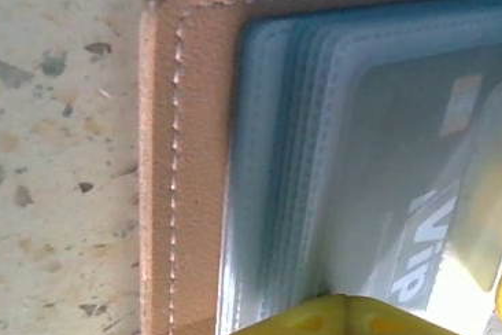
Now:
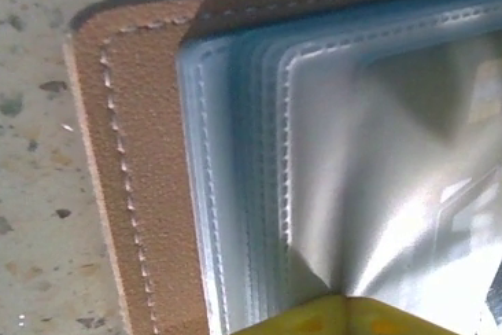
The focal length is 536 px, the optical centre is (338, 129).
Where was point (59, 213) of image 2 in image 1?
[82, 186]
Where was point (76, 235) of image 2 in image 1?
[93, 211]
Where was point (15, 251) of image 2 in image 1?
[31, 227]
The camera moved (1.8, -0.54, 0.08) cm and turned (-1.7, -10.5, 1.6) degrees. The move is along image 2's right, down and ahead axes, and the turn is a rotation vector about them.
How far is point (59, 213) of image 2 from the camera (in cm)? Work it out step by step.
In image 1: (82, 186)
Lens distortion: small
Without the rotation = (82, 186) rotated by (1.7, 10.5, -1.6) degrees = (196, 172)
Parallax in x = 196 − 59 = 137 px
Pixels from centre = 196 − 338 = -142 px
Depth = (focal length × move right − pixels from centre × move ahead) / parallax = (536 × 1.8 − (-142) × 0.08) / 137 = (964.8 − (-11.36)) / 137 = 976.16 / 137 = 7.1 cm
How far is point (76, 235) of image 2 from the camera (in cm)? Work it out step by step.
In image 1: (93, 211)
Lens distortion: small
Without the rotation = (93, 211) rotated by (1.7, 10.5, -1.6) degrees = (206, 195)
Parallax in x = 206 − 76 = 130 px
Pixels from centre = 206 − 338 = -132 px
Depth = (focal length × move right − pixels from centre × move ahead) / parallax = (536 × 1.8 − (-132) × 0.08) / 130 = (964.8 − (-10.56)) / 130 = 975.36 / 130 = 7.5 cm
